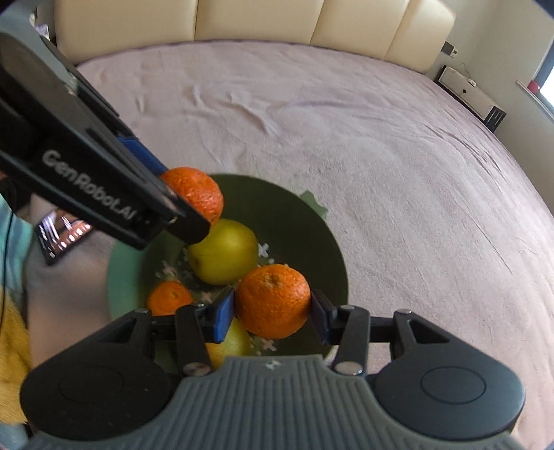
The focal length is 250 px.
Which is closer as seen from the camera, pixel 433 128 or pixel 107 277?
pixel 107 277

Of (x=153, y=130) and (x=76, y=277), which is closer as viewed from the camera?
(x=76, y=277)

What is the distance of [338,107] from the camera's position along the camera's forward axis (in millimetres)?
547

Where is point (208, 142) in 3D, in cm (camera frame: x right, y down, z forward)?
(-10.1, -14.2, 38.0)

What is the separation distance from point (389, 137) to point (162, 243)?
20.52 inches

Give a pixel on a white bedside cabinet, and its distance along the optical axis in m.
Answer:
[471,97], 1.175 m

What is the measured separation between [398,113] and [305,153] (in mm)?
444

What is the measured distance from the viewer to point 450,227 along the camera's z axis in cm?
40.1

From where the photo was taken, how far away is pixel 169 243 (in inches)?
10.02

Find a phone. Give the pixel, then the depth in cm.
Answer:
[60, 232], 23.9 cm

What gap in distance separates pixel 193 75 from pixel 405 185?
521 mm

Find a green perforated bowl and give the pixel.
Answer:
(305,228)

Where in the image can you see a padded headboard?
[260, 24]

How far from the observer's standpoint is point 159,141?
1.187 feet

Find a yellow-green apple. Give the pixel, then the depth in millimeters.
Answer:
(223, 250), 221 millimeters

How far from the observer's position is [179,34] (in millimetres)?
620

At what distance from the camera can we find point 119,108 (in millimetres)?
397

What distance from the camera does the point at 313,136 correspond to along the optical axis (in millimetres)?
445

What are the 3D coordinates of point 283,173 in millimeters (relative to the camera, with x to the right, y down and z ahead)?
(14, -86, 370)

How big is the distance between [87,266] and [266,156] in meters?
0.292

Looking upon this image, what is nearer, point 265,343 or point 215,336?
point 215,336

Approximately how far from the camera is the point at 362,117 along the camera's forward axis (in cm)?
54.6
